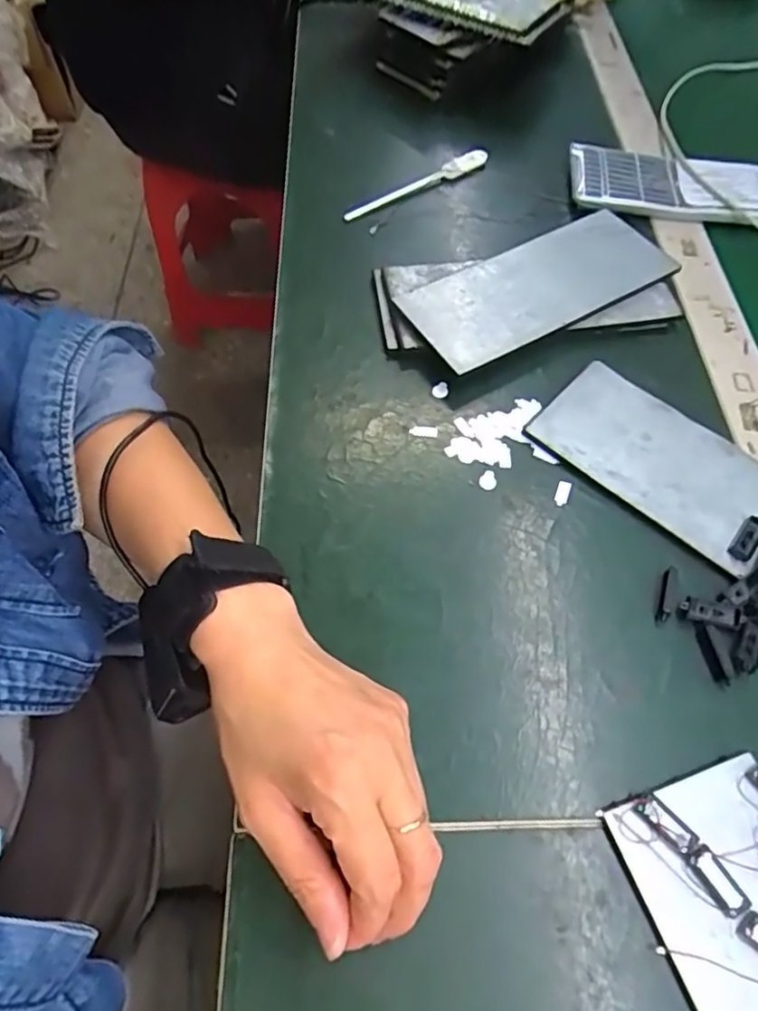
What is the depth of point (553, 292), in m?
0.436
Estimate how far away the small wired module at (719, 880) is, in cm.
26.9
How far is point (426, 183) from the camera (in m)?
0.517
